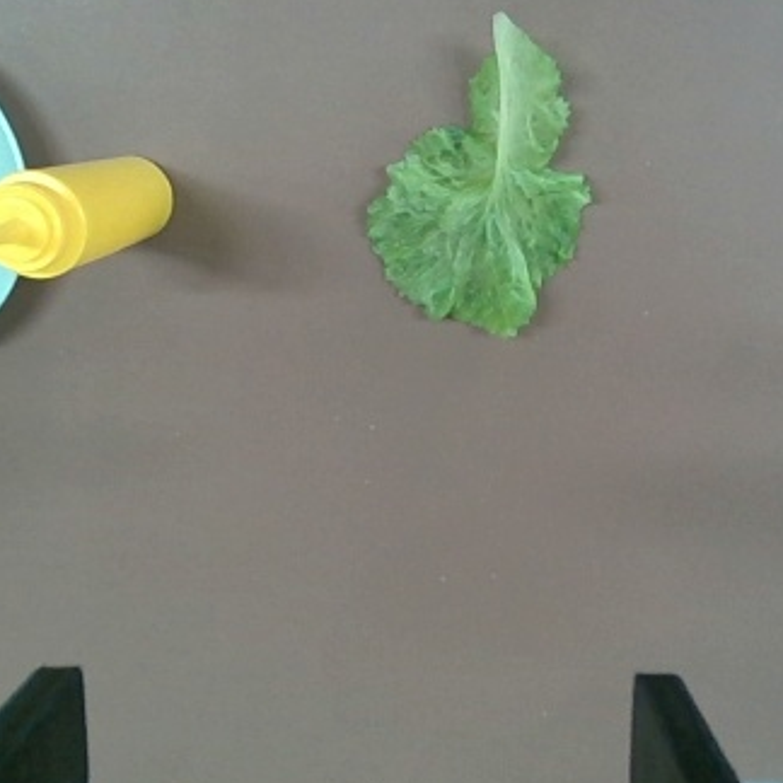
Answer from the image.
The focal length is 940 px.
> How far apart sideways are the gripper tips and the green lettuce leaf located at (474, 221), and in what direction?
4.0 cm to the right
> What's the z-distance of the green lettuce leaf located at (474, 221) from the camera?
52.8 cm
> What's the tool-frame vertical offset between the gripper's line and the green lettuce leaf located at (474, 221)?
9.4 cm up
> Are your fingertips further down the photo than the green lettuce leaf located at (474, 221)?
yes
